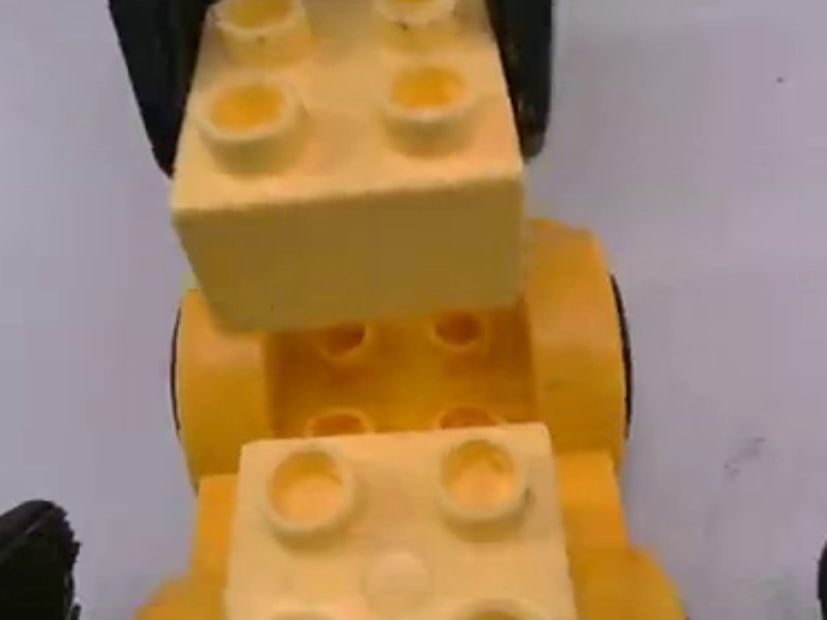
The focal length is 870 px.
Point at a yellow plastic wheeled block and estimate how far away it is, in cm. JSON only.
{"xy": [536, 360], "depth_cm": 10.7}
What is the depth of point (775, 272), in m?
0.152
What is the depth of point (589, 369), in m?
0.106
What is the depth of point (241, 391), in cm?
10.5
